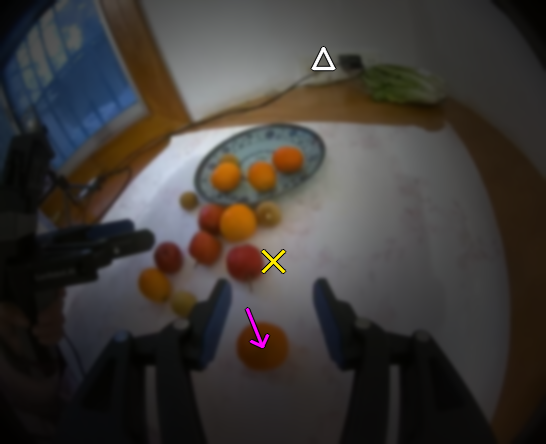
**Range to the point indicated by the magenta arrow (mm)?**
~116 mm

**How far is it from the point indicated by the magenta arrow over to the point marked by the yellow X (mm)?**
~83 mm

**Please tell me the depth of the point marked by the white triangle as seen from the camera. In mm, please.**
~429 mm

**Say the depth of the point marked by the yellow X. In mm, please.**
~187 mm

